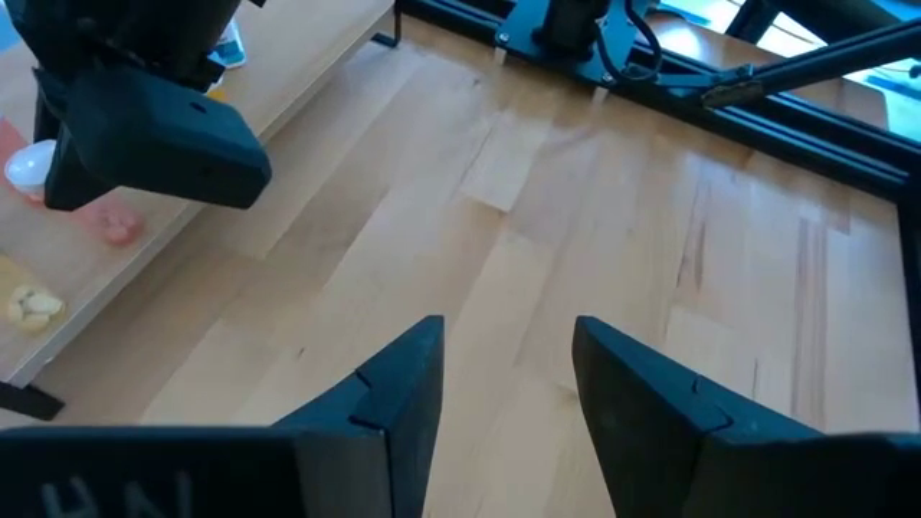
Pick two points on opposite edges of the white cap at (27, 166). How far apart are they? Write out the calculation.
Physical size ≈ 2.4 cm
Endpoints: (22, 192), (33, 144)
Size in the image = sqrt((33 - 22)^2 + (192 - 144)^2) = 49 px
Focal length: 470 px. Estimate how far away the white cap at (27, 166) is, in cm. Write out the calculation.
Depth = focal length * physical size / size in the image = 470 * 2.4 / 49 = 23.0 cm
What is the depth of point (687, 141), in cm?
47.1
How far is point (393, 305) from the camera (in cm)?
32.9
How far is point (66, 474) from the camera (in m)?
0.035
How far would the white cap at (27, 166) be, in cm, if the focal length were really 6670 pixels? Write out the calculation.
Depth = focal length * physical size / size in the image = 6670 * 2.4 / 49 = 326.7 cm
